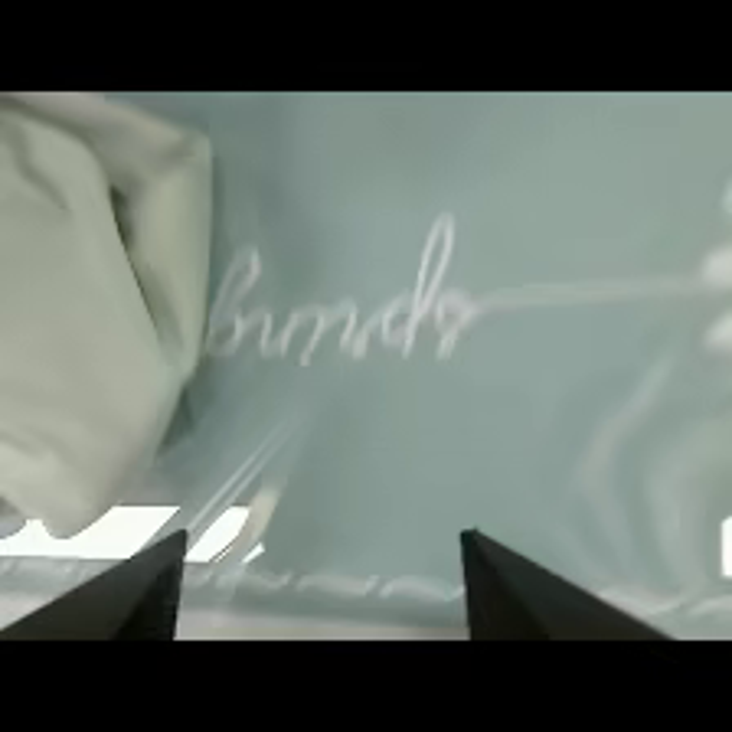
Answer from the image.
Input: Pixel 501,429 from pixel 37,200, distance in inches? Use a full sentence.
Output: A string stretched from pixel 501,429 to pixel 37,200 would measure 6.5 inches.
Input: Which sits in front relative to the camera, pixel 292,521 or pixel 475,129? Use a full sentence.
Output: Between pixel 292,521 and pixel 475,129, the one that comes first in depth is pixel 475,129.
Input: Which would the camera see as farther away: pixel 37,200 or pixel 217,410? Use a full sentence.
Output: Given pixel 37,200 and pixel 217,410, the farther one from the lens is pixel 217,410.
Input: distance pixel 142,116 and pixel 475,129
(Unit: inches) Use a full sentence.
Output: The Euclidean distance from pixel 142,116 to pixel 475,129 measures 4.1 inches.
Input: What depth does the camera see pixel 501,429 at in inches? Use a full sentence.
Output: Measured from the camera, pixel 501,429 is 9.6 inches away.
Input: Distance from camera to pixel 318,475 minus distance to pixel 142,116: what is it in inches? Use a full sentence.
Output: Measured from the camera, pixel 318,475 sits behind pixel 142,116 by 1.6 inches.
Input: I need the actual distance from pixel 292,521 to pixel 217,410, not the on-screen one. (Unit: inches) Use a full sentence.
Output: The segment joining pixel 292,521 and pixel 217,410 has a length of 2.0 inches.
